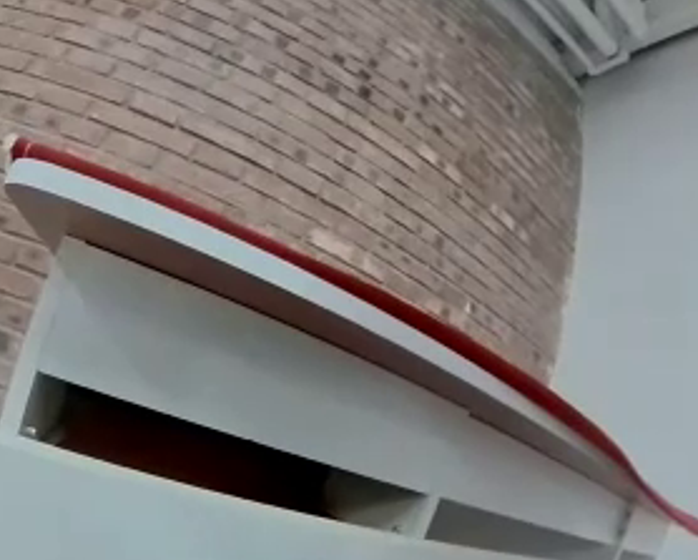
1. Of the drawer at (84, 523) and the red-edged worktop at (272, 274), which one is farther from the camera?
The more distant is the red-edged worktop.
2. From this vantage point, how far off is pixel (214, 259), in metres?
About 0.164 m from the camera.
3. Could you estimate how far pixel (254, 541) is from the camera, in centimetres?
8.9 cm from the camera.
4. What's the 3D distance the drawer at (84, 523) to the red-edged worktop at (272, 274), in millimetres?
Roughly 127 mm in a straight line.
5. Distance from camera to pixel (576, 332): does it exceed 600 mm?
yep
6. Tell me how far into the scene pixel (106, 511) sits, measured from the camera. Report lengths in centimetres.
The camera is 7.2 cm from pixel (106, 511).
